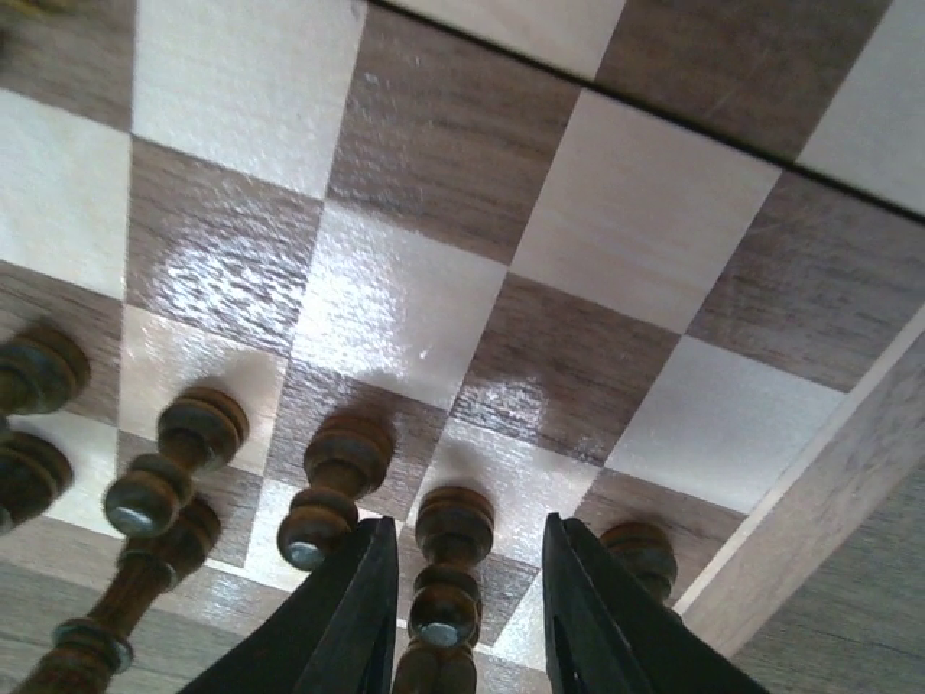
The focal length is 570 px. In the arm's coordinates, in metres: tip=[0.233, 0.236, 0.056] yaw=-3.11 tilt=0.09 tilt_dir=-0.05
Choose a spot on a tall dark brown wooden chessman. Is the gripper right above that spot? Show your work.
Tall dark brown wooden chessman: pixel (91, 651)
Where the gripper would land: (475, 501)
Gap right in the picture ~ -0.061 m
Gap up in the picture ~ -0.013 m
Picture right, in the arm's axes = (cos(yaw), sin(yaw)) = (cos(-3.11), sin(-3.11)) = (-1.000, -0.032)
Picture up, in the arm's axes = (-sin(yaw), cos(yaw)) = (0.032, -1.000)
Move = gap right * picture right + gap up * picture up = -0.061 * (-1.000, -0.032) + (-0.013) * (0.032, -1.000) = (0.061, 0.015) m
New position = tip + move = (0.233, 0.236) + (0.061, 0.015) = (0.294, 0.251) m
Length of the move = sqrt(0.061**2 + 0.015**2) = 0.063 m
Lined up (within 0.02 m)? 0.063 >= 0.02, so no
